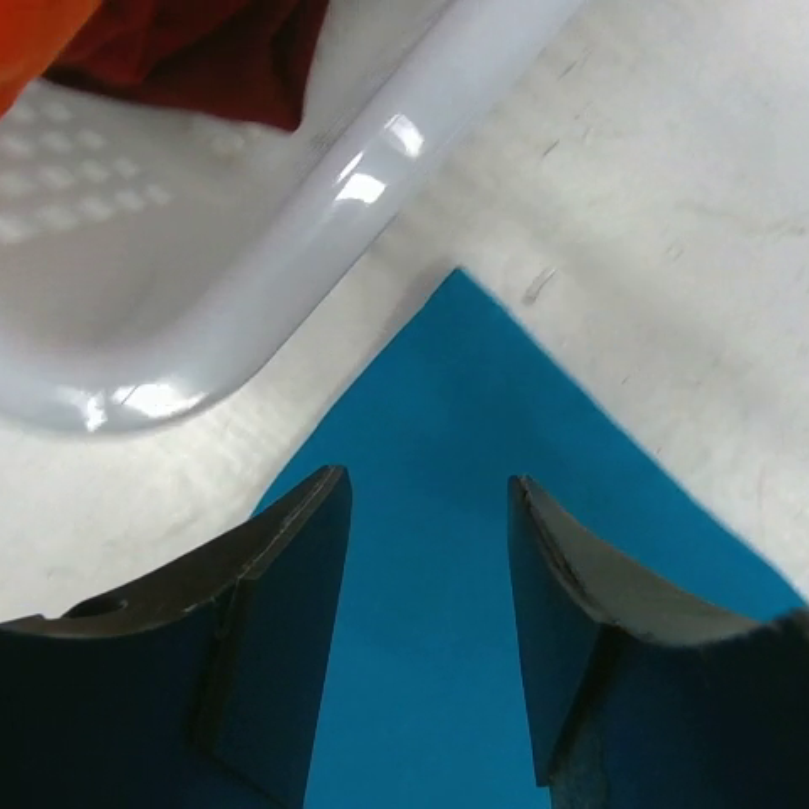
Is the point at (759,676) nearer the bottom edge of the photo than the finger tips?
yes

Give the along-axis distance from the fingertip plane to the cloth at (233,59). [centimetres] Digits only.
9.7

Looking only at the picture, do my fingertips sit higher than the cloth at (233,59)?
no

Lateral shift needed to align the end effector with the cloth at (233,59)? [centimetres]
left: 5.2

